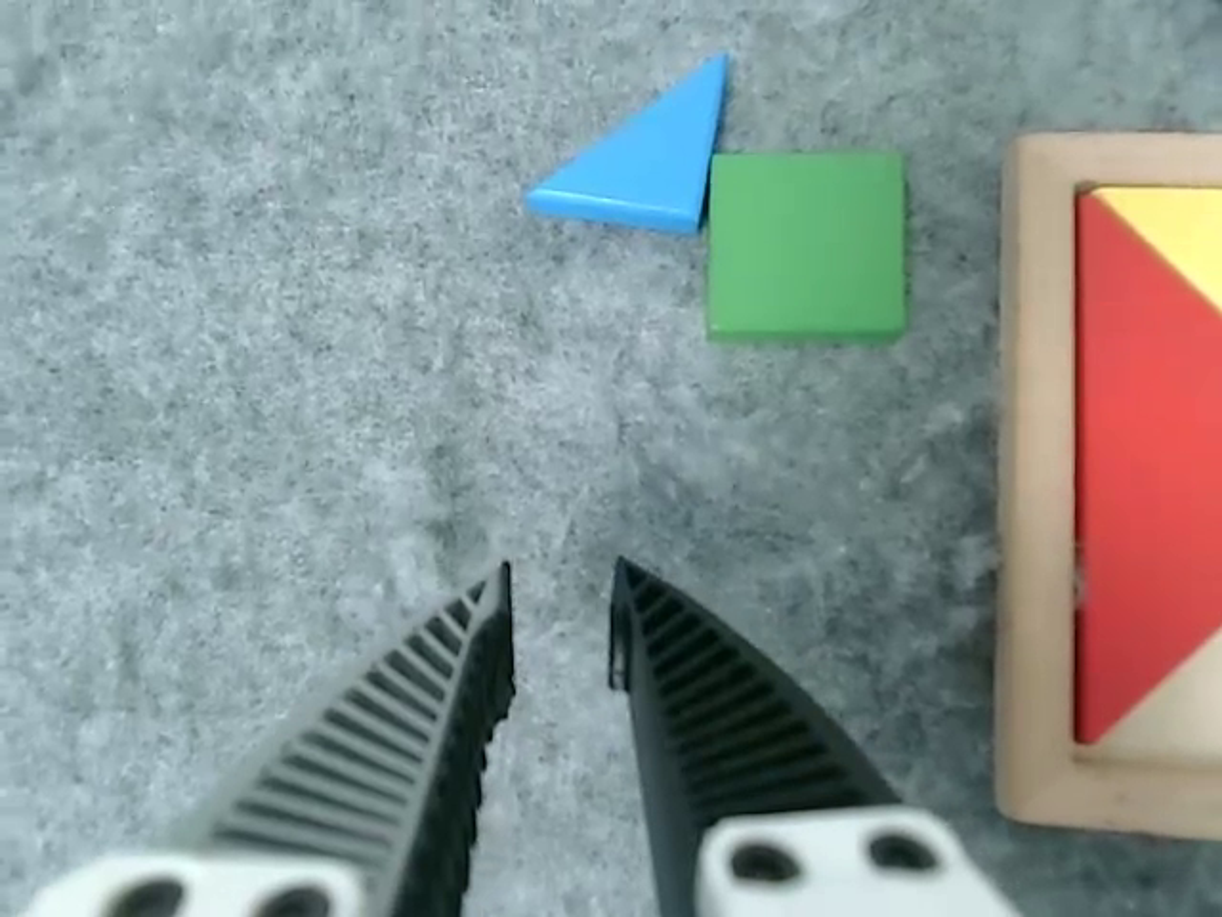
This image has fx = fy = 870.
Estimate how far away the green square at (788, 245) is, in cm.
13.5
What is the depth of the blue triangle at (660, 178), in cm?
15.1
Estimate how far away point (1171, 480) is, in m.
0.13
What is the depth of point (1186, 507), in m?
0.13
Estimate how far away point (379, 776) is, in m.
0.08
